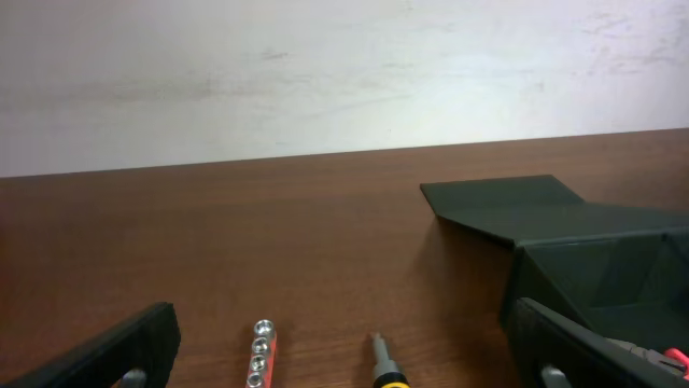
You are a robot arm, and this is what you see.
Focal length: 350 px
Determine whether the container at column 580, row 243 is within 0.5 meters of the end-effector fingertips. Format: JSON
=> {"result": true}
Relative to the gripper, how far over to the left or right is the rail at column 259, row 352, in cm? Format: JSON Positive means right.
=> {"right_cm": -6.1}
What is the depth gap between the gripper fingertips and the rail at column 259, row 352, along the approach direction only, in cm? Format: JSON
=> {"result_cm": 10.6}
